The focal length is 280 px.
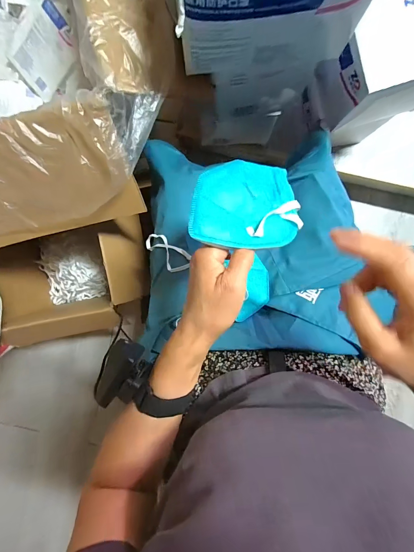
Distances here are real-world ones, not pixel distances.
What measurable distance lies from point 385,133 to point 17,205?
1023mm

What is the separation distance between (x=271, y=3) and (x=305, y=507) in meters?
0.495

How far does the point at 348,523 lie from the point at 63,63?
2.740 ft

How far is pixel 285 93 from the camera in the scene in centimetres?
70.4

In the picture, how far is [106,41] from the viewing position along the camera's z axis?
404 millimetres

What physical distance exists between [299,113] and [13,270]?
91.9cm

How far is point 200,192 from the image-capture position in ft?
0.887

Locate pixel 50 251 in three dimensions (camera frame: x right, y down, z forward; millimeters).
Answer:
(-471, -74, 830)

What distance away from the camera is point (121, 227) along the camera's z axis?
673 millimetres

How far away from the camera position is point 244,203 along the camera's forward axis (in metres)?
0.282

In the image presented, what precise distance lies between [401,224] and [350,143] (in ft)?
1.186

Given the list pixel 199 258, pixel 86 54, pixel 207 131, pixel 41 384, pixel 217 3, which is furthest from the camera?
pixel 41 384

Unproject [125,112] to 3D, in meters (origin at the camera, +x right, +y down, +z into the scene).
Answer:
(-0.128, -0.258, 0.436)

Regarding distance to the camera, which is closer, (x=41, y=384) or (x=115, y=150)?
(x=115, y=150)

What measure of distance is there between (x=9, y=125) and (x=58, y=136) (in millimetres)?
69

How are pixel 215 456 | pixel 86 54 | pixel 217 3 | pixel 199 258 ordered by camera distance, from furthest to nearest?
pixel 86 54, pixel 217 3, pixel 199 258, pixel 215 456

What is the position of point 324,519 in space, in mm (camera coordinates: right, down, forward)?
(74, 152, 172)

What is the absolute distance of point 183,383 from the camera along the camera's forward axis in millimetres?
285

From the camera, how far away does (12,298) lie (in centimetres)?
81.8

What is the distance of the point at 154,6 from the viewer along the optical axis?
0.452m

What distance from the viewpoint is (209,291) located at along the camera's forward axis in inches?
10.18

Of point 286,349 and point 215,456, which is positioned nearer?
point 215,456

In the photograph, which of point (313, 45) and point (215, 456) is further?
point (313, 45)
